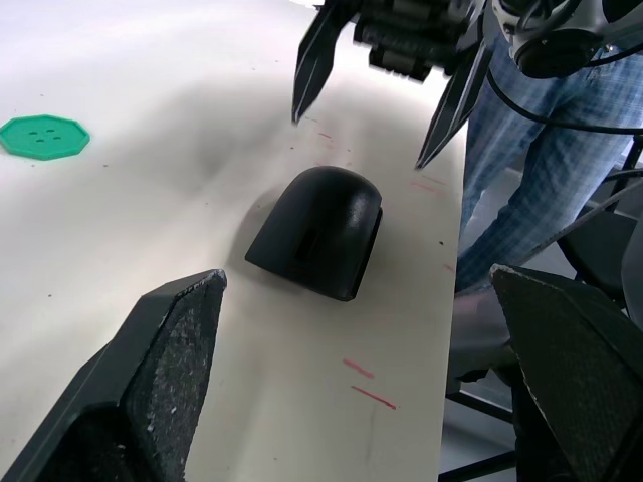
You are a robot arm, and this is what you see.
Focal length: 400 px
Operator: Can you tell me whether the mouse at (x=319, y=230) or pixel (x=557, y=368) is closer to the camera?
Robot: pixel (x=557, y=368)
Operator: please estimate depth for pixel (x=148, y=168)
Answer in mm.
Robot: 261
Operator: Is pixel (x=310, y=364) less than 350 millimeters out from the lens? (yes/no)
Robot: Yes.
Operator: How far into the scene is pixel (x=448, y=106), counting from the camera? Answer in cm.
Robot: 18.6
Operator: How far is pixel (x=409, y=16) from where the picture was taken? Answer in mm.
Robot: 193
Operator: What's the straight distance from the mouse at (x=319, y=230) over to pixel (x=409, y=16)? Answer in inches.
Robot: 4.6
